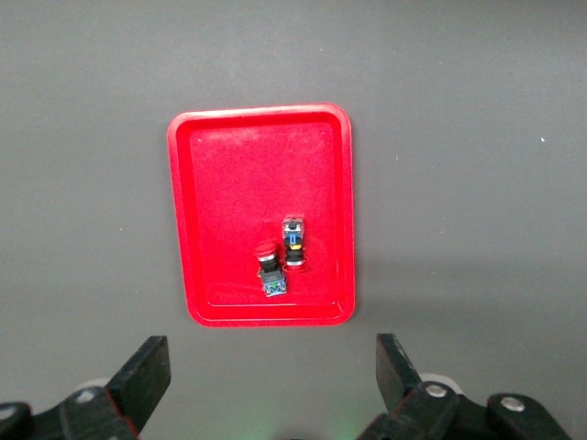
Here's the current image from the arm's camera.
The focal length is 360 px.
From the hand camera's perspective, the shallow red plastic tray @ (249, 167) is offset from the gripper centerline by 11.5 centimetres up.
For alignment with the shallow red plastic tray, the direction of travel is left.
The picture puts the shallow red plastic tray at a depth of 54.5 centimetres.
